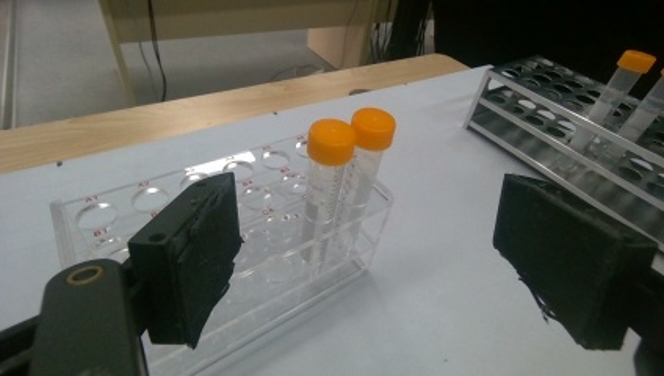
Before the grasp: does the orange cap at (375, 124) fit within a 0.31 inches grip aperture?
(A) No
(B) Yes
(A)
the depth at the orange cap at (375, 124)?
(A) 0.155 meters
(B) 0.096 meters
(A)
